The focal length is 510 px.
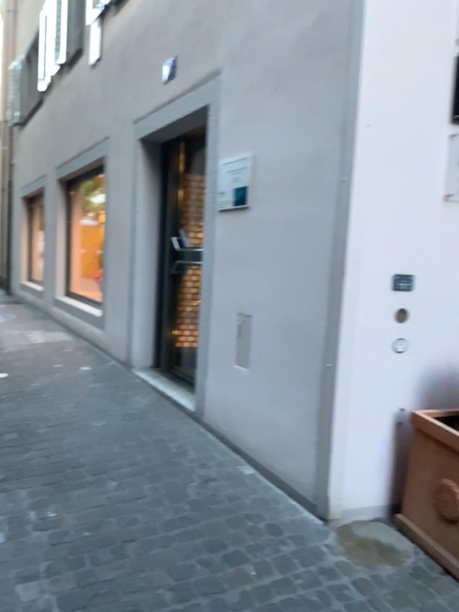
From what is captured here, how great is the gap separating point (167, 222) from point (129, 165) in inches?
28.3

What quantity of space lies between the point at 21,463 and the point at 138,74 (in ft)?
11.5

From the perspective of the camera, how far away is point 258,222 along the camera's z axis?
115 inches

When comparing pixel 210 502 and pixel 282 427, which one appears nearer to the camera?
pixel 210 502

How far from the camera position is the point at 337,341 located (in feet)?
7.48

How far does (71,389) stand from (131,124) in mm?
2458

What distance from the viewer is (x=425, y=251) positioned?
7.75 ft

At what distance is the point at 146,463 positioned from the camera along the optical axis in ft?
9.27

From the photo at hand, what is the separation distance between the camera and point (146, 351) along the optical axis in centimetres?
475

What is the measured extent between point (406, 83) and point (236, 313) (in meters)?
1.53

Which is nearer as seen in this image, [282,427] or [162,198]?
[282,427]

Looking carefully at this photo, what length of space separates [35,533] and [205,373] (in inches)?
58.4

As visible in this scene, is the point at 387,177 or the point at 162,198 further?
the point at 162,198

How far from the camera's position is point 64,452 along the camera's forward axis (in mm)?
2924

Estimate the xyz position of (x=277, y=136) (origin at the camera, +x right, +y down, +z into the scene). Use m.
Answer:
(0.26, -0.87, 2.73)

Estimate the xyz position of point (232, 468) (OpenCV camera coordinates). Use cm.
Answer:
(2, 93, 282)

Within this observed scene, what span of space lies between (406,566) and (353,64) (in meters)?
2.10

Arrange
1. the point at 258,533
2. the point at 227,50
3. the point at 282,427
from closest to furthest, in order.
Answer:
the point at 258,533 → the point at 282,427 → the point at 227,50

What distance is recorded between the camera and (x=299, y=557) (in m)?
2.09

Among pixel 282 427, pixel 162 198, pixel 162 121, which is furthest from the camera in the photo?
pixel 162 198

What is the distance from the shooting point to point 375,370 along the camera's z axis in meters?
2.33

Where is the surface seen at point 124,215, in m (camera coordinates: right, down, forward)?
(-0.99, -0.80, 4.90)

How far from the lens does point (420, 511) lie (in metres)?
2.24
